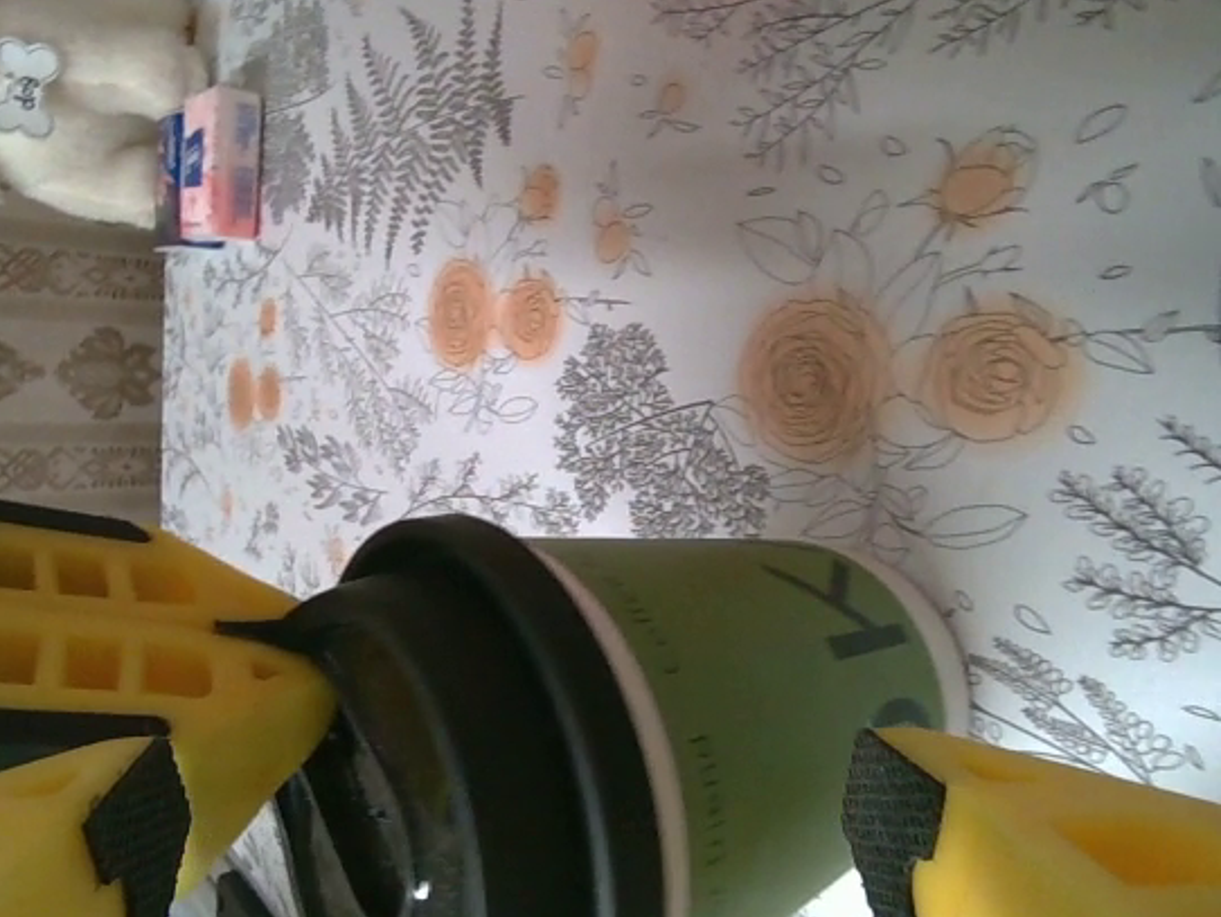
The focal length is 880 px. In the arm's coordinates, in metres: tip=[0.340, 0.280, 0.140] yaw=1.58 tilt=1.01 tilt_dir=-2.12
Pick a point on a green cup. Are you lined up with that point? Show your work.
Green cup: at (746, 733)
Spot straight below the gripper: (1037, 625)
Offset right in the picture: about -0.005 m
Offset up in the picture: about -0.006 m
Picture right, in the arm's axes = (cos(yaw), sin(yaw)) = (cos(1.58), sin(1.58)) = (-0.009, 1.000)
Picture up, in the arm's axes = (-sin(yaw), cos(yaw)) = (-1.000, -0.009)
Move = offset right * picture right + offset up * picture up = -0.005 * (-0.009, 1.000) + (-0.006) * (-1.000, -0.009) = (0.006, -0.005) m
New position = tip + move = (0.340, 0.280) + (0.006, -0.005) = (0.346, 0.275) m
Distance to move = sqrt(0.006^2 + (-0.005)^2) = 0.008 m
Lined up (within 0.02 m)? 0.008 < 0.02, so yes
